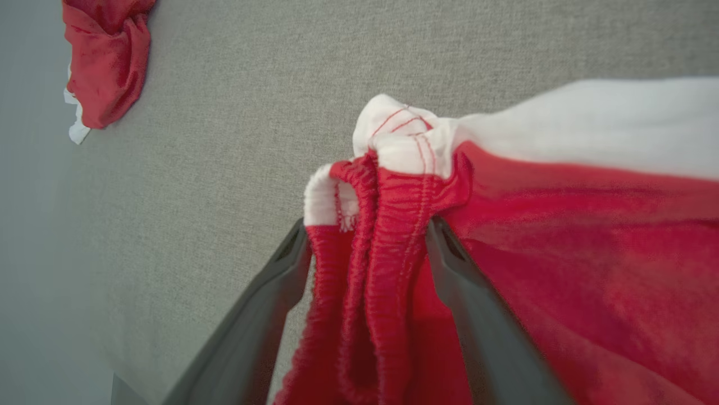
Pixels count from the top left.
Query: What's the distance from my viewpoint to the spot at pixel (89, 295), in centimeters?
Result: 28.8 centimeters
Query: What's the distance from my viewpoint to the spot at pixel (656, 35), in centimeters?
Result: 10.9 centimeters
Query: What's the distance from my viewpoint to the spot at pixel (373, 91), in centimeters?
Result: 16.0 centimeters
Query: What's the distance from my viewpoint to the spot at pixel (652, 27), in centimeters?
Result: 11.0 centimeters
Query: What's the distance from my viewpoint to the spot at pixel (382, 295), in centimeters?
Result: 10.7 centimeters
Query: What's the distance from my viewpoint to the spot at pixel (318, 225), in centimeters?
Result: 10.6 centimeters
